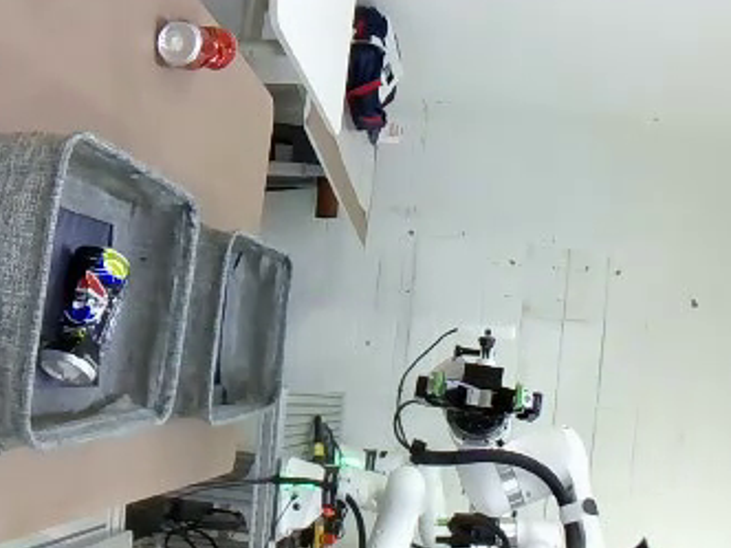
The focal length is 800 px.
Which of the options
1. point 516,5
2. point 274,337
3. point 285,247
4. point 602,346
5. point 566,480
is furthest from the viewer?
point 285,247

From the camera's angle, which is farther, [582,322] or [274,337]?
[582,322]

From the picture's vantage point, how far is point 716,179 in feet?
11.55

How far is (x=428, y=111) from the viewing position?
3822mm

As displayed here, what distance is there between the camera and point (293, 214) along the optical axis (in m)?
3.86

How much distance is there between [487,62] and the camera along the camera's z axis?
10.645 ft

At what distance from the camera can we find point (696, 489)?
3329 millimetres

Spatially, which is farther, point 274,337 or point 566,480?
point 274,337

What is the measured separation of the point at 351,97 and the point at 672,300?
1778 mm

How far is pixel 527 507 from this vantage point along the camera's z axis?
107.0 cm

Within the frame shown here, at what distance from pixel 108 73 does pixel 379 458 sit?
2347 millimetres

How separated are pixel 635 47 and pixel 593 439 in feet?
5.62

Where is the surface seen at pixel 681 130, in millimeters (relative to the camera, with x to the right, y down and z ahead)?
(1490, -705, 3564)

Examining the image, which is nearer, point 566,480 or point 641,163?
point 566,480

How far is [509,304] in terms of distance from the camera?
3.61 meters

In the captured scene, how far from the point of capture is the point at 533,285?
141.81 inches

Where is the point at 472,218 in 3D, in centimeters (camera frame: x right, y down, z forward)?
(49.6, -26.1, 370.1)

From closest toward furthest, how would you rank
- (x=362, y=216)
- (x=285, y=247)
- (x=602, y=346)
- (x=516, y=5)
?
1. (x=516, y=5)
2. (x=362, y=216)
3. (x=602, y=346)
4. (x=285, y=247)

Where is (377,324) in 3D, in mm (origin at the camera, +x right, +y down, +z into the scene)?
(57, 232, 3682)

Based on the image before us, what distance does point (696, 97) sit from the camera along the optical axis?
3.14m

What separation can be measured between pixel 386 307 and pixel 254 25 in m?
2.46

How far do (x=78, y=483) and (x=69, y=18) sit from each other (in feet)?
1.42

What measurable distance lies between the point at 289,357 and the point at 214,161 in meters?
2.73
